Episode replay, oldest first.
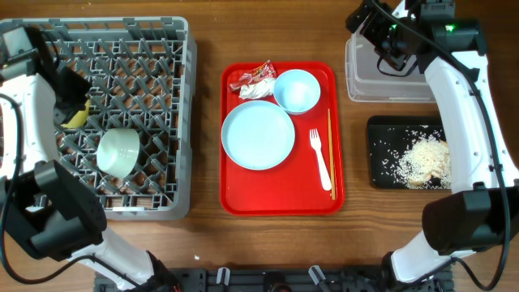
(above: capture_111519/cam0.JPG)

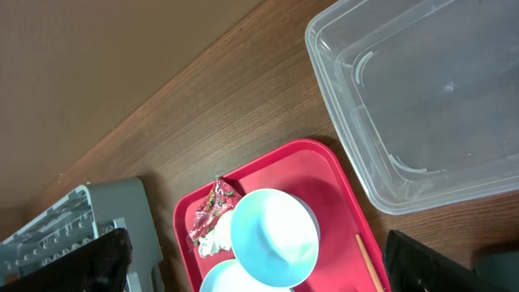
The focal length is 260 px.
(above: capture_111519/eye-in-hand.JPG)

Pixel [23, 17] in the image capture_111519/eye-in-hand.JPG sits 10.9 inches from the camera.
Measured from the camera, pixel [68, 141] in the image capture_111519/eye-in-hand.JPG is 21.8 inches away.
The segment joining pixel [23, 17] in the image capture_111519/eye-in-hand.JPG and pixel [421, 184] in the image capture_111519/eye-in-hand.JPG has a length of 18.1 inches.
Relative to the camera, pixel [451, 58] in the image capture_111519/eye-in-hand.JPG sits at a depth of 10.6 inches.
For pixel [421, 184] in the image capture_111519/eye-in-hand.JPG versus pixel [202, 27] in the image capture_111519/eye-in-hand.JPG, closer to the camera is pixel [421, 184] in the image capture_111519/eye-in-hand.JPG.
